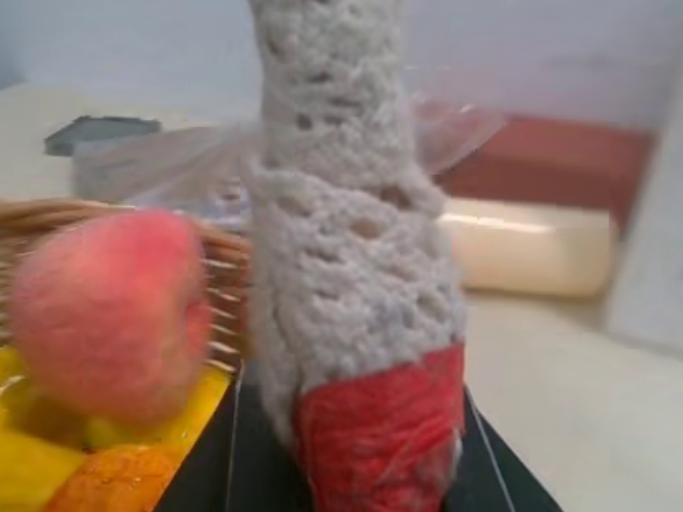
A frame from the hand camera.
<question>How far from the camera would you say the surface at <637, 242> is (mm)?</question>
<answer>Approx. 356 millimeters</answer>
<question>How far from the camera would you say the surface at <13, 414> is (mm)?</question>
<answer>Approx. 199 millimeters</answer>
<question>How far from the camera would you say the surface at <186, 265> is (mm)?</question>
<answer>Approx. 198 millimeters</answer>
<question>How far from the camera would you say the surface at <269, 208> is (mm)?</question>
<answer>Approx. 60 millimeters</answer>
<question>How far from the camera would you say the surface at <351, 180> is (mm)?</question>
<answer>Approx. 59 millimeters</answer>
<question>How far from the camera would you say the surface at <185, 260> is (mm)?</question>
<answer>Approx. 198 millimeters</answer>
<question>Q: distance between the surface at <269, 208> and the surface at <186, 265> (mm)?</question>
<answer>Approx. 144 millimeters</answer>
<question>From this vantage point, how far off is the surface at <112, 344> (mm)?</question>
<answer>Approx. 177 millimeters</answer>
